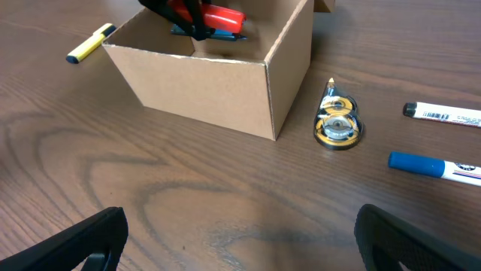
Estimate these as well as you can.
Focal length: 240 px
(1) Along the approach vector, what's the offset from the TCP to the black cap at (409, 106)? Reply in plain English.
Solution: 161 mm from the fingertips.
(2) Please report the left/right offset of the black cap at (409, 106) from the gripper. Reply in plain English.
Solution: Should be 171 mm right.
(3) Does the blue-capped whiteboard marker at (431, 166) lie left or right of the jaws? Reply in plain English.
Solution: Looks like right.
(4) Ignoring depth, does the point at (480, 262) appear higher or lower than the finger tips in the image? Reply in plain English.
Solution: In the image, the point at (480, 262) appears lower than the finger tips.
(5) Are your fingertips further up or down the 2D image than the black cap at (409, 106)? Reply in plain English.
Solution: The fingertips are further down in the 2D image.
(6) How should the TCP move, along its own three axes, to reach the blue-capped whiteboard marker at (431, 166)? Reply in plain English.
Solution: It's 160 mm right, 37 mm down and 101 mm forward.
